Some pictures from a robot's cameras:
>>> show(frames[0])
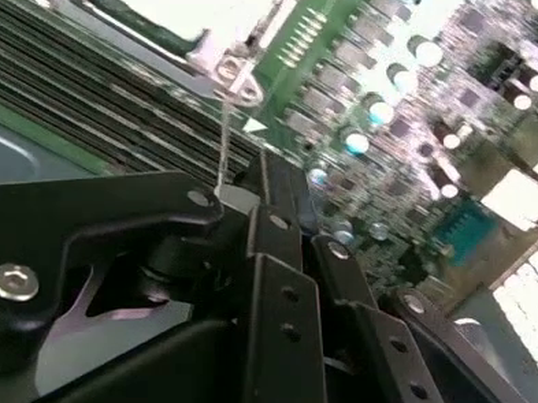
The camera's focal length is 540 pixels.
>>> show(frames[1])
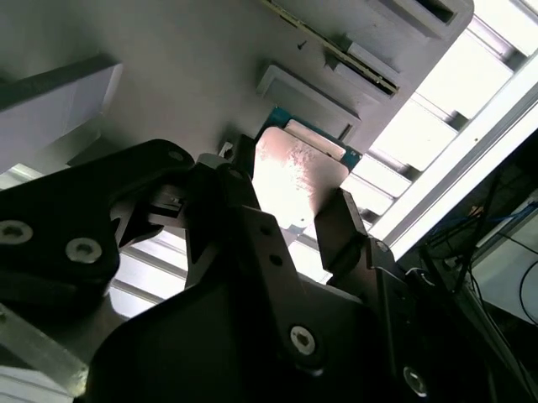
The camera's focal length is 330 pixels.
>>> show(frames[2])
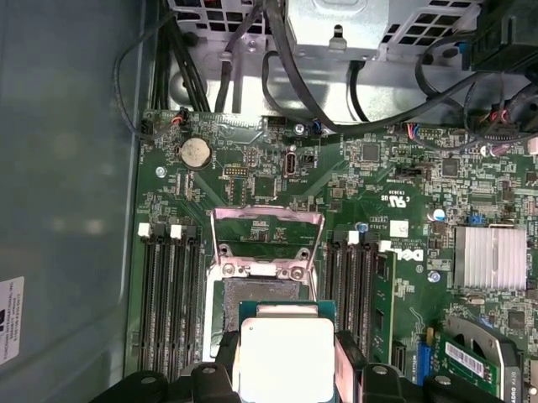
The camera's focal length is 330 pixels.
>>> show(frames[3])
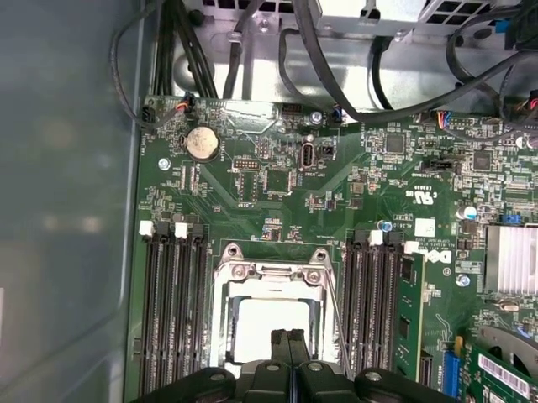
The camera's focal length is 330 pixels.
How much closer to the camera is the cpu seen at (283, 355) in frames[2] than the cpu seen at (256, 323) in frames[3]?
5.4 cm.
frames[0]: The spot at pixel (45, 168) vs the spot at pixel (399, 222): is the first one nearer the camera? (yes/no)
Yes.
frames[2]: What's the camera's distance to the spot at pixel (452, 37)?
About 22.8 cm.
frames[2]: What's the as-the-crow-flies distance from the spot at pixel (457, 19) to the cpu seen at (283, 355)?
About 23.1 cm.
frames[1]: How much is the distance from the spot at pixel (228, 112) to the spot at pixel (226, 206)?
About 10.6 cm.
